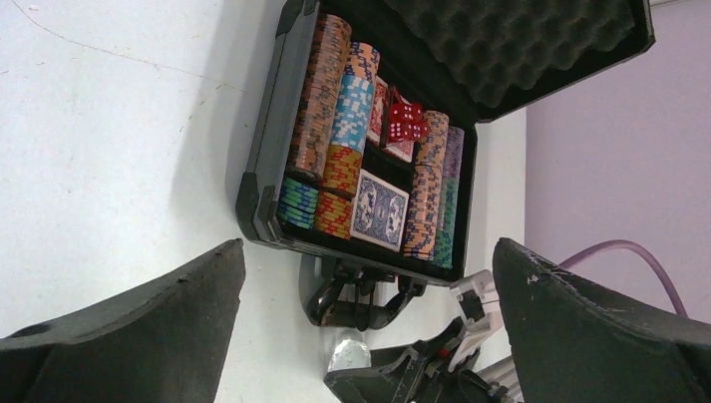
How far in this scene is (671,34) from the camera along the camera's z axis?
30.92 inches

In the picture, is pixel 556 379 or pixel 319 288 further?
pixel 319 288

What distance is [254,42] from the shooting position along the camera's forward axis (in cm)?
34.5

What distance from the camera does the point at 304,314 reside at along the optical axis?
38.9 centimetres

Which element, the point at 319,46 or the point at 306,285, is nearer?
the point at 319,46

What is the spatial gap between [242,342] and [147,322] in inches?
10.59

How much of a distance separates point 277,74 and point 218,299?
0.249m

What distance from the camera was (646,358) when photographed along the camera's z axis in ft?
0.208

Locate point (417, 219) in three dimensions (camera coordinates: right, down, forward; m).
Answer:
(0.069, 0.020, 0.477)

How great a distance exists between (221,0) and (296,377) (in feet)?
1.035

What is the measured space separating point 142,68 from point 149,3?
0.143ft

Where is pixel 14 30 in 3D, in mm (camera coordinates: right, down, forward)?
(-177, -89, 225)

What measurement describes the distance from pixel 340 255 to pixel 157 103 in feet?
0.565

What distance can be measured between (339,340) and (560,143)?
0.702 metres

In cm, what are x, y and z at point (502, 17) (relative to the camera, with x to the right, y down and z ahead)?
(14.5, -18.2, 41.3)

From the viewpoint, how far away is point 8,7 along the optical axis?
8.78 inches

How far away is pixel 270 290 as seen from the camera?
35.9 centimetres

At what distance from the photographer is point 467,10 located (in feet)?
1.313

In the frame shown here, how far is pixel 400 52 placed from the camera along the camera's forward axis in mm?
417

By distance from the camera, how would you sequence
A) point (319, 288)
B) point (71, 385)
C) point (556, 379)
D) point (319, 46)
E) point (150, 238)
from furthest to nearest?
point (319, 288)
point (319, 46)
point (150, 238)
point (556, 379)
point (71, 385)

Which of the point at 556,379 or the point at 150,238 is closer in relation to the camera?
the point at 556,379

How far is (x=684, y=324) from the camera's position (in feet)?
0.231

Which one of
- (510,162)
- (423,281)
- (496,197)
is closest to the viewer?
(423,281)
